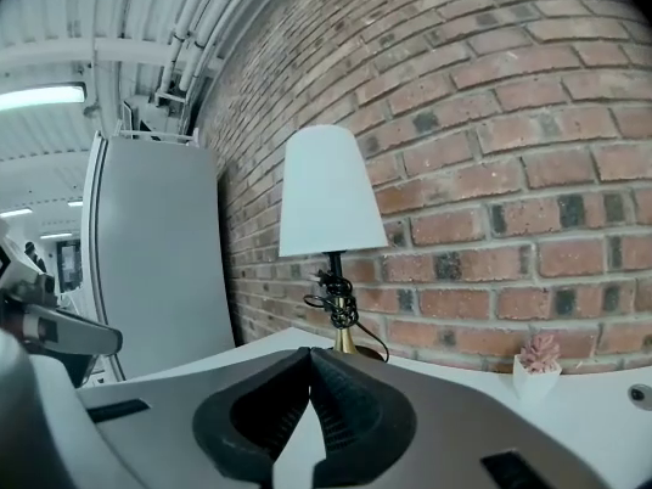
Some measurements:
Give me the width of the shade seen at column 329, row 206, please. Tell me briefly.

The true width of the shade seen at column 329, row 206 is 11.5 cm.

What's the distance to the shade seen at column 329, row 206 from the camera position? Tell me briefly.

The camera sees the shade seen at column 329, row 206 at a depth of 20.8 cm.

